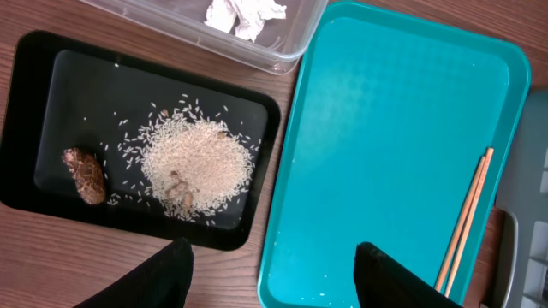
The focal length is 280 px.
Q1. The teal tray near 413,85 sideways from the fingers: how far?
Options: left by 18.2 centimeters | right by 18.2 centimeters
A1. right by 18.2 centimeters

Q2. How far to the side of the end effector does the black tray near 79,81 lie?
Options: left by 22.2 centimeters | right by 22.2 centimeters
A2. left by 22.2 centimeters

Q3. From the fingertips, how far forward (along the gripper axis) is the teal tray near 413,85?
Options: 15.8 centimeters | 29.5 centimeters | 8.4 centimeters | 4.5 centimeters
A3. 29.5 centimeters

